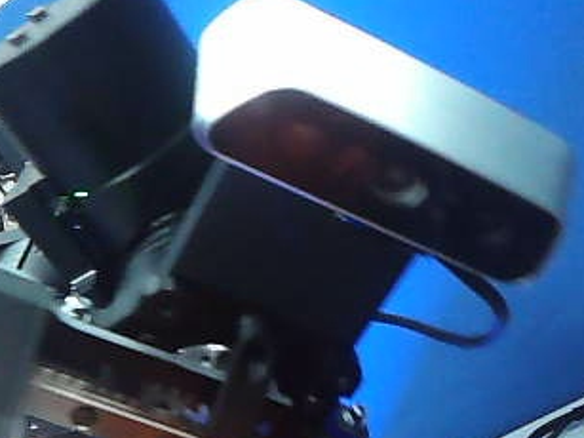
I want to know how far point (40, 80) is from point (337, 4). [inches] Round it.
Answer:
approx 11in
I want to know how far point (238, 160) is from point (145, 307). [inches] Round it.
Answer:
approx 2in
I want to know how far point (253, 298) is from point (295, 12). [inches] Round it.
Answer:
approx 3in
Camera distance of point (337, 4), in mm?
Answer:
Approximately 477mm.
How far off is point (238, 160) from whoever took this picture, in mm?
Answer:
Roughly 160mm.
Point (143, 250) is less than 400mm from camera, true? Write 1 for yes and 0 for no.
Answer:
1
